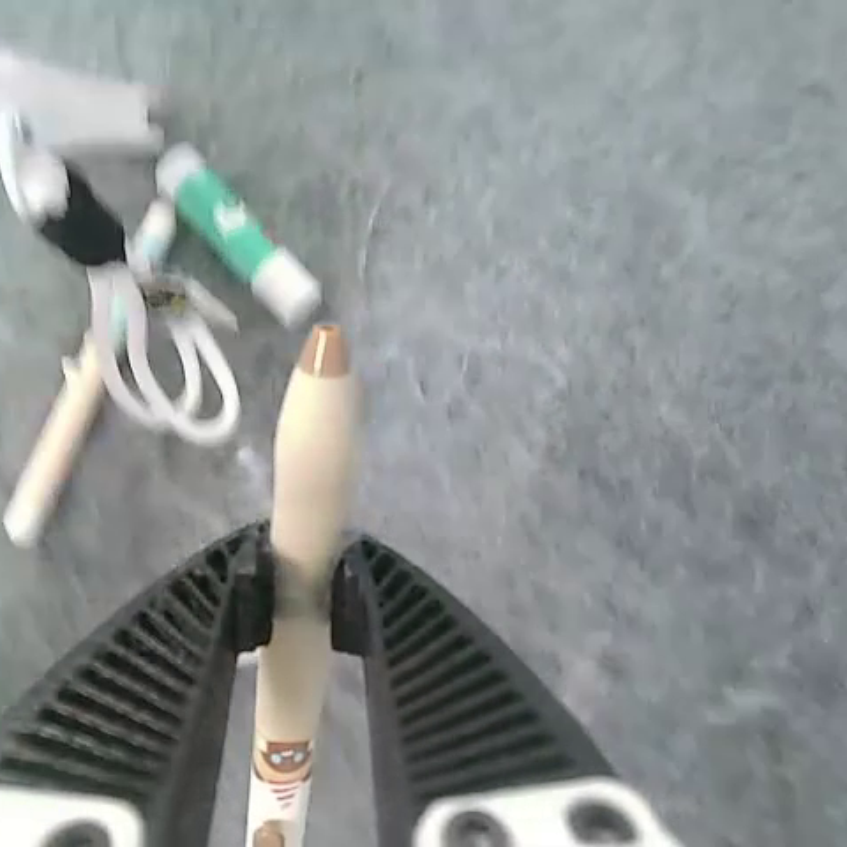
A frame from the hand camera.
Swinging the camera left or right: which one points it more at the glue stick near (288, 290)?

left

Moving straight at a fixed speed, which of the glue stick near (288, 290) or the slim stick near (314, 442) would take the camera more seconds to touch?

the glue stick

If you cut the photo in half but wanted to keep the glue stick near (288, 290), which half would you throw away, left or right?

right

